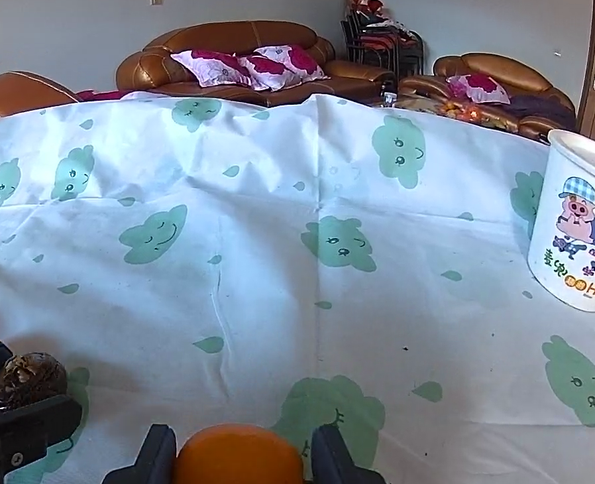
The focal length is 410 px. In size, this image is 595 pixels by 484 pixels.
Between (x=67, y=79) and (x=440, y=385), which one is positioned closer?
(x=440, y=385)

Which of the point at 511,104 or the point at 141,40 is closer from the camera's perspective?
the point at 141,40

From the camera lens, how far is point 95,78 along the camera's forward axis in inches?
90.42

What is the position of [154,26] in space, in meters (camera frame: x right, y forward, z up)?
(-0.927, 2.490, 1.588)

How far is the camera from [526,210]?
11.65 inches

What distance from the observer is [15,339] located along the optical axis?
171mm

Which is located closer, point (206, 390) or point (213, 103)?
point (206, 390)

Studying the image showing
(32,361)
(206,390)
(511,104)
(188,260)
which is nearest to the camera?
(32,361)

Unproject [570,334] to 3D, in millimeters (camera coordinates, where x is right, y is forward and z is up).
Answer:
(168, 204, -45)

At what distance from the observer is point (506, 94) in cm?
296.2

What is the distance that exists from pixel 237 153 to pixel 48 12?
250.7 cm

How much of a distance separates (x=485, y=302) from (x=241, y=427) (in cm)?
17.2

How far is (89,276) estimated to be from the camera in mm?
220

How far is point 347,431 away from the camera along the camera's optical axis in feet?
0.452

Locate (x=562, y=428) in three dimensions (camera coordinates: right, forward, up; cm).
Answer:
(12.8, 14.6, -7.6)

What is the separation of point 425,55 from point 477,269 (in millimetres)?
4310

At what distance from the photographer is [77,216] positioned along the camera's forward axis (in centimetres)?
28.5

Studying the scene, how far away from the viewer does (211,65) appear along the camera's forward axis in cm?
228.1

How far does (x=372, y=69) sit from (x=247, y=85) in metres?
1.476

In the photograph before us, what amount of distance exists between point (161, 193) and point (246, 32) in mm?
3020

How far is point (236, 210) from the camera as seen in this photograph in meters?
0.271

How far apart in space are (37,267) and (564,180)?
1.104 ft

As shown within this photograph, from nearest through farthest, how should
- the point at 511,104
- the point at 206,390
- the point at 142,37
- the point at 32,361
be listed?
the point at 32,361 → the point at 206,390 → the point at 142,37 → the point at 511,104
